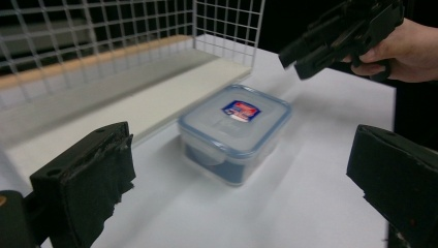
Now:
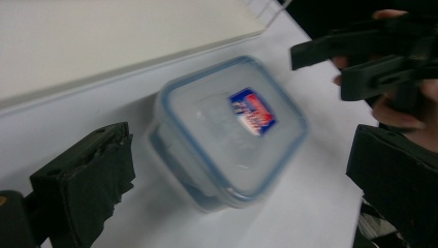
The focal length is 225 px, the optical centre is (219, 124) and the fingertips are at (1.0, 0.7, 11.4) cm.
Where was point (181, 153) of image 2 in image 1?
[197, 143]
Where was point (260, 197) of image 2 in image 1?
[261, 152]
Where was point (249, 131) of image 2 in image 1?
[240, 121]
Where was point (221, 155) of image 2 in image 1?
[223, 136]
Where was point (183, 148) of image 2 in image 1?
[198, 141]
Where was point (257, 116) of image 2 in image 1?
[244, 112]
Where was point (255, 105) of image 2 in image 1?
[241, 107]
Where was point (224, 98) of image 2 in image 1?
[218, 110]
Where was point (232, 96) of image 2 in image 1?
[224, 107]
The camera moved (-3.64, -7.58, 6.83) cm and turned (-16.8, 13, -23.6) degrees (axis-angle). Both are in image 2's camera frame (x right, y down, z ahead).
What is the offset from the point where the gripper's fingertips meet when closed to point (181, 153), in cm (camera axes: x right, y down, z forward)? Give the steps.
Match in image 1: (197, 143)
Lens distortion: small
With the camera's turn undone = (197, 143) rotated by (16.8, -13, 23.6) degrees = (151, 55)
Disparity in y = 55 − 153 = -98 px
Pixels from centre = 55 − 124 = -69 px
Depth = (focal length × move down − pixels from centre × move ahead) ÷ disparity = (225 × (-7.58) − (-69) × 6.83) ÷ (-98) = (-1705.5 − (-471.27)) ÷ (-98) = -1234.23 ÷ (-98) = 12.6 cm
Right of the camera = (x − centre x) × depth ÷ focal length = (181 − 219) × 12.6 ÷ 225 = -2.1 cm
Down from the camera = (y − centre y) × depth ÷ focal length = (153 − 124) × 12.6 ÷ 225 = 1.6 cm
From the fingertips = (right, down, depth) − fingertips = (-2.1, 1.6, 12.6) − (1.0, 0.7, 11.4) = (-3.1, 0.9, 1.2) cm
Between the fingers? maybe
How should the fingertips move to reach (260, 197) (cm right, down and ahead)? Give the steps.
Match in image 1: (261, 152)
Lens distortion: small
With the camera's turn undone = (261, 152) rotated by (16.8, -13, 23.6) degrees = (210, 91)
Disparity in y = 91 − 197 = -106 px
Pixels from centre = 91 − 124 = -33 px
Depth = (focal length × move down − pixels from centre × move ahead) ÷ disparity = (225 × (-7.58) − (-33) × 6.83) ÷ (-106) = (-1705.5 − (-225.39)) ÷ (-106) = -1480.11 ÷ (-106) = 14.0 cm
Right of the camera = (x − centre x) × depth ÷ focal length = (260 − 219) × 14.0 ÷ 225 = 2.6 cm
Down from the camera = (y − centre y) × depth ÷ focal length = (197 − 124) × 14.0 ÷ 225 = 4.5 cm
From the fingertips = (right, down, depth) − fingertips = (2.6, 4.5, 14.0) − (1.0, 0.7, 11.4) = (1.6, 3.8, 2.6) cm
Between the fingers? no
